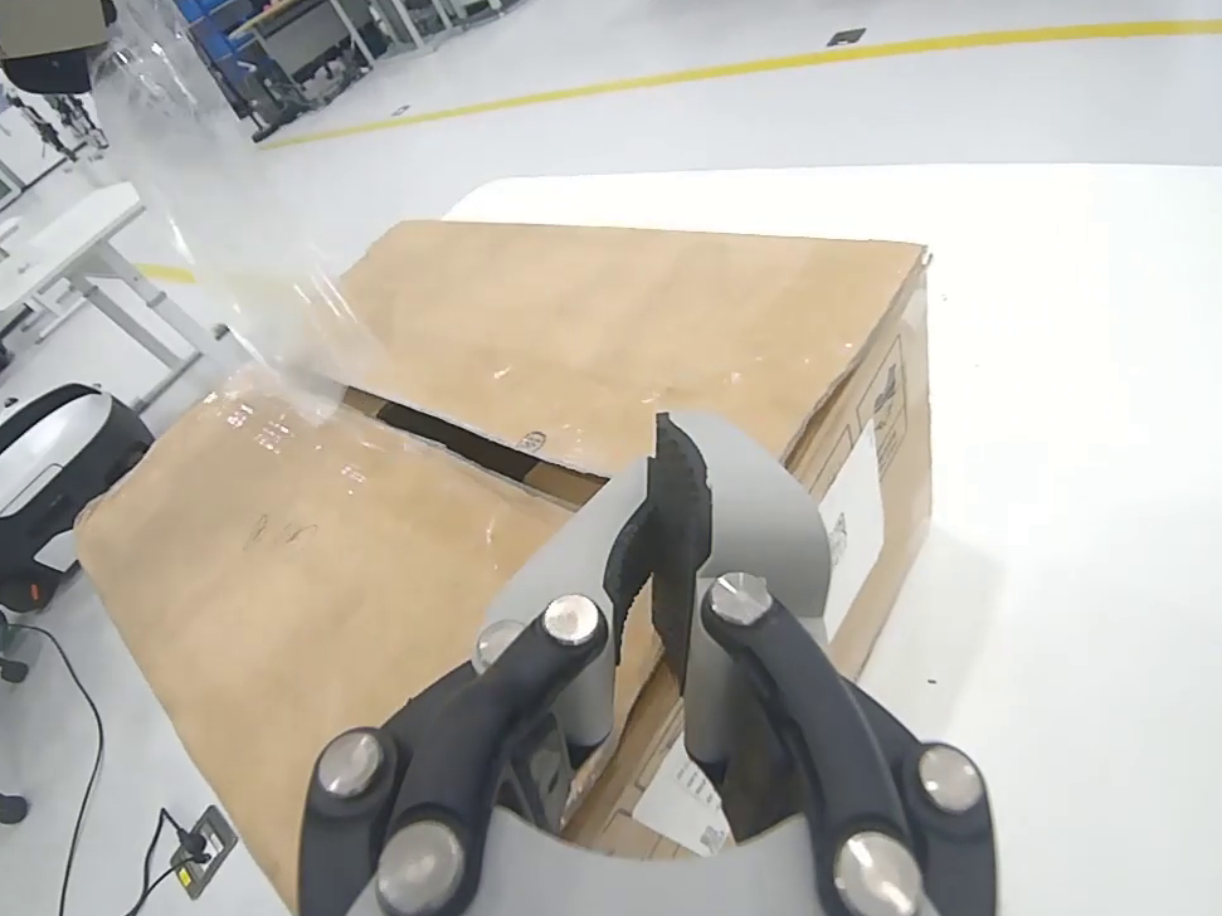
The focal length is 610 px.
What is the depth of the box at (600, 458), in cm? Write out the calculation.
Actual span ≈ 29.0 cm
Opposite edges: (132, 652), (924, 325)
Span in the image = sqrt((924 - 132)^2 + (652 - 325)^2) = 857 px
Distance from the camera = focal length * actual span / span in the image = 610 * 29.0 / 857 = 20.6 cm
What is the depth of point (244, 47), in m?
4.13
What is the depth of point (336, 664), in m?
0.17
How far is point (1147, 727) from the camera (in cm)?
22.4
